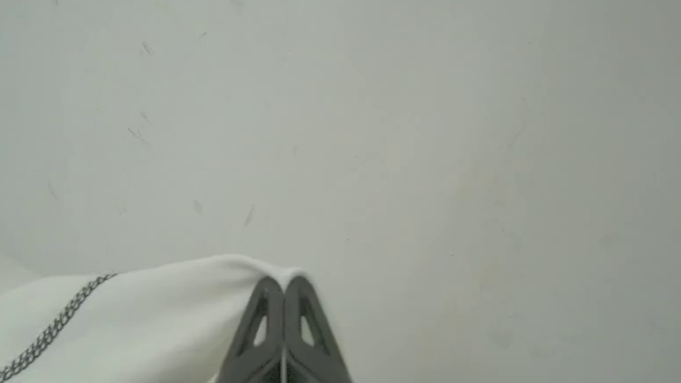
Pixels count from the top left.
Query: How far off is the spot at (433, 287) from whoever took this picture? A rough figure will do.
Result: The distance between the camera and the spot at (433, 287) comes out to 18 inches.
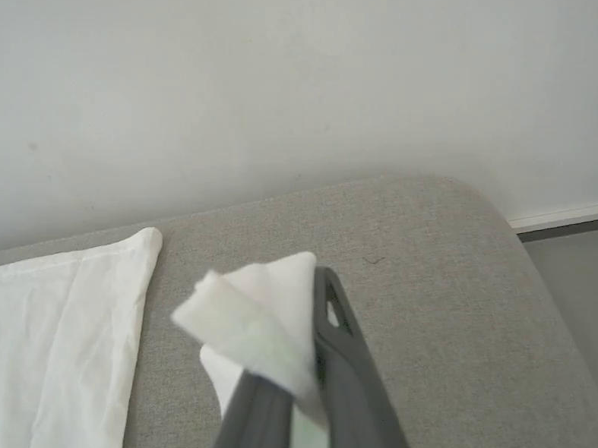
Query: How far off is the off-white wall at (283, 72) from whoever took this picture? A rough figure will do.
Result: The distance between the camera and the off-white wall at (283, 72) comes out to 14 inches.
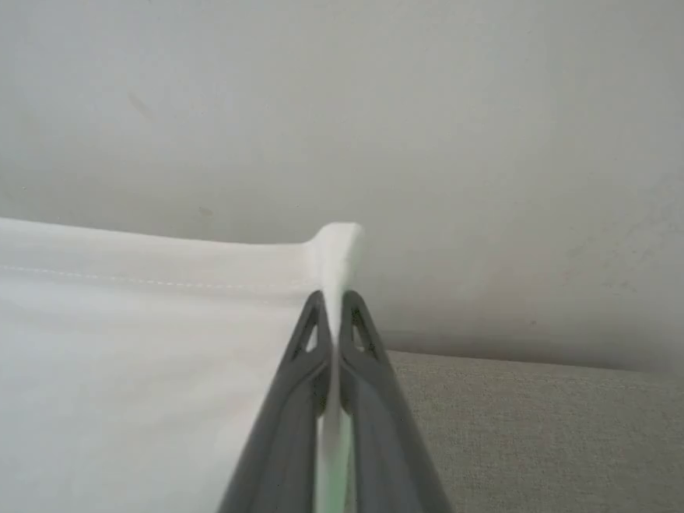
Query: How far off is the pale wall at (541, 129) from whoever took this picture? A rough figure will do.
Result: The distance between the camera and the pale wall at (541, 129) comes out to 7 inches.
